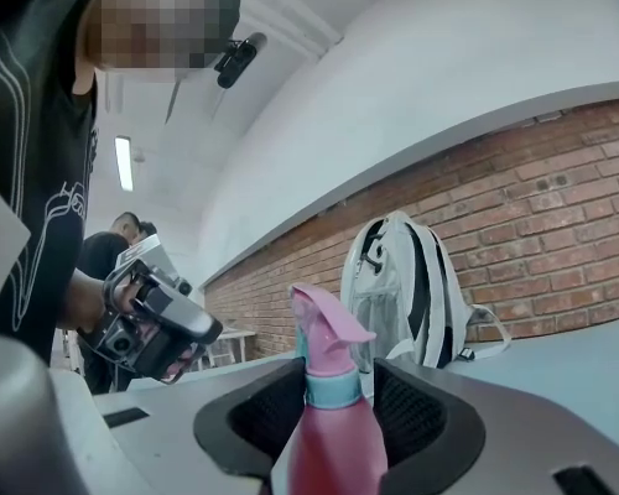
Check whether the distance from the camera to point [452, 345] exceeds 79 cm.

No

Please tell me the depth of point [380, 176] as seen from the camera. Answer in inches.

28.1 in

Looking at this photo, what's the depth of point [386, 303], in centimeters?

32.4 cm

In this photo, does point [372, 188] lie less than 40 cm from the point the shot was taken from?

No

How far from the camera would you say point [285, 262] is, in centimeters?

126.0 cm

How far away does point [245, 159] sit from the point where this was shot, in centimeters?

193.0 cm

